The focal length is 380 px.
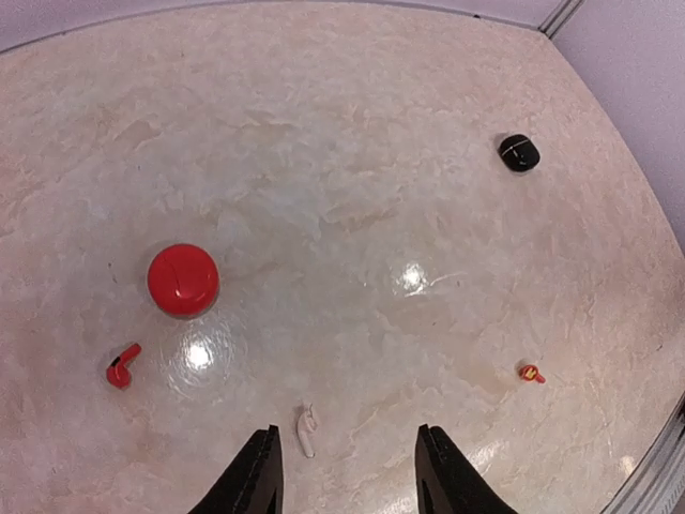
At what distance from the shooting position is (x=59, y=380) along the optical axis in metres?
0.198

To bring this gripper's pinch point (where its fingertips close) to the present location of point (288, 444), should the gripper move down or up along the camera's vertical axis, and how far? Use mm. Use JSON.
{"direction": "down", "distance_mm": 75}

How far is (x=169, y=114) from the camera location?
0.299m

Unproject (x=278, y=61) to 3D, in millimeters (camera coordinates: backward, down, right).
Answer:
(-359, -207, -69)

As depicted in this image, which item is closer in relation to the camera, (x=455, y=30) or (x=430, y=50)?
(x=430, y=50)

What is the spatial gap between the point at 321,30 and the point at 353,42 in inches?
1.64

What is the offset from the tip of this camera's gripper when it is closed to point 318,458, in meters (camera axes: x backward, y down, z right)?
(-0.139, 0.086, -0.019)

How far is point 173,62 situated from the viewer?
32.2 centimetres

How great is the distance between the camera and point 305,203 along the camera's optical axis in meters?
0.303

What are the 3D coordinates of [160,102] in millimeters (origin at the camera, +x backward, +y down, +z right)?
(-300, -143, -169)

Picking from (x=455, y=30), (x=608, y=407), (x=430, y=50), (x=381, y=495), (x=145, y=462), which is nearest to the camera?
(x=145, y=462)

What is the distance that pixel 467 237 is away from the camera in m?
0.340

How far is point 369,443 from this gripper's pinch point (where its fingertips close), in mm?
174

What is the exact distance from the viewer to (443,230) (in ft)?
1.098

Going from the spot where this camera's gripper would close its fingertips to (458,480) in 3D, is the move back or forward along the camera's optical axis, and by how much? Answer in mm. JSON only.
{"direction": "back", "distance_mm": 29}

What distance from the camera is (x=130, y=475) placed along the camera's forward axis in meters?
0.191

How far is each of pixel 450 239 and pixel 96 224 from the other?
0.297 meters

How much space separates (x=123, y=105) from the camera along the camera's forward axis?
28.8 centimetres

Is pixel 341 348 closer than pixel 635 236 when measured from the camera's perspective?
Yes

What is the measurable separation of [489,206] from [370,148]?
0.441 ft

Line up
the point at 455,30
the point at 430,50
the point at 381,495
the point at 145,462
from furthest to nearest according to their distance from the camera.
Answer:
the point at 455,30 > the point at 430,50 > the point at 381,495 > the point at 145,462

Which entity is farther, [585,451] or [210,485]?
[585,451]

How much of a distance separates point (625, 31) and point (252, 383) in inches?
34.59

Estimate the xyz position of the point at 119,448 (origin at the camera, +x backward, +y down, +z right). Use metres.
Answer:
(-0.196, 0.125, -0.147)

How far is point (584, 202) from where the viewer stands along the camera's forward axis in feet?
1.407

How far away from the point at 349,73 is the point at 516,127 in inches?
8.98

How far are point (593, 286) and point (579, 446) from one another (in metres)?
0.184
